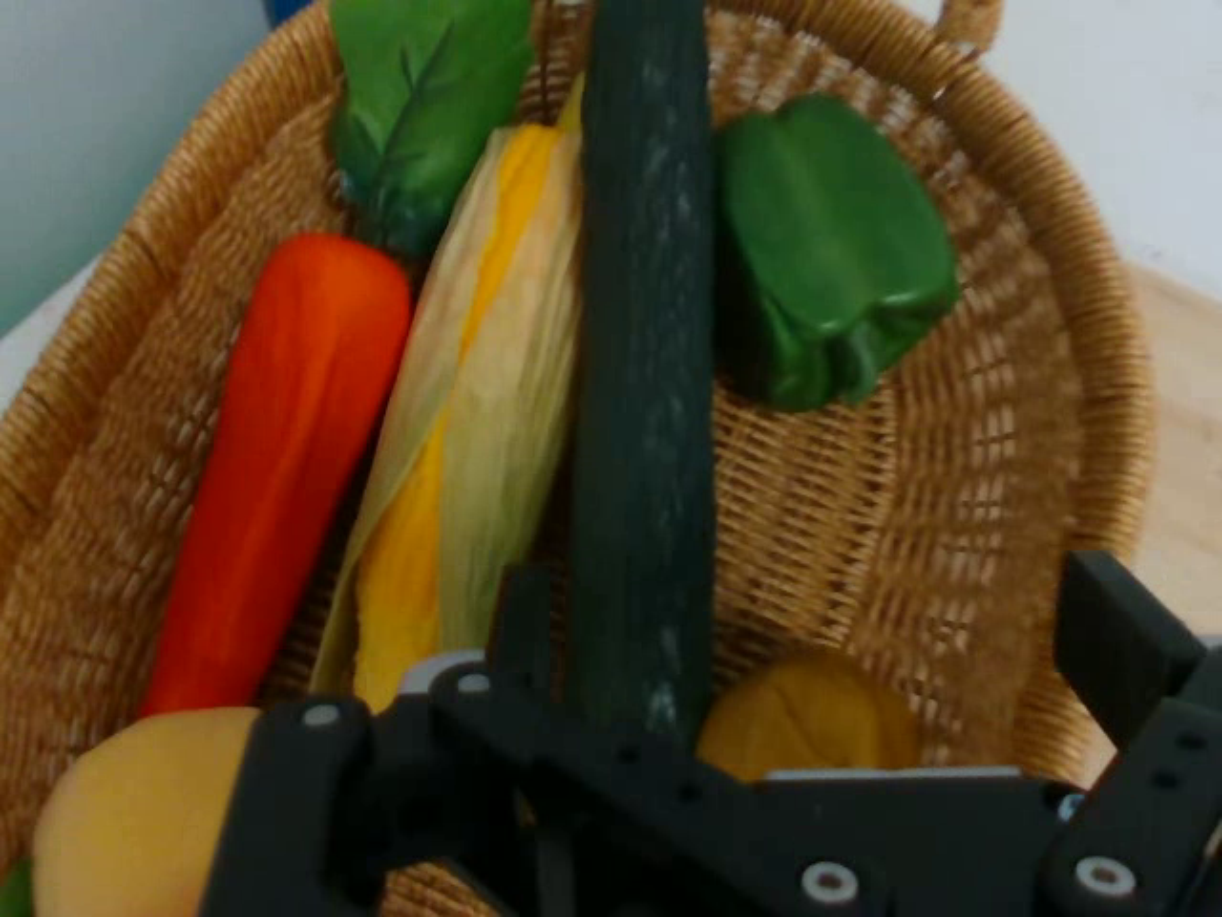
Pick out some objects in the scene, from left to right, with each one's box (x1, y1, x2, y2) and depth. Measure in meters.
brown wicker basket: [0, 0, 1151, 867]; 0.358 m
yellow round fruit: [32, 709, 258, 917]; 0.247 m
orange carrot: [141, 235, 411, 716]; 0.314 m
yellow corn cob: [315, 126, 580, 711]; 0.302 m
dark green cucumber: [565, 0, 716, 745]; 0.291 m
green bell pepper: [716, 96, 959, 411]; 0.315 m

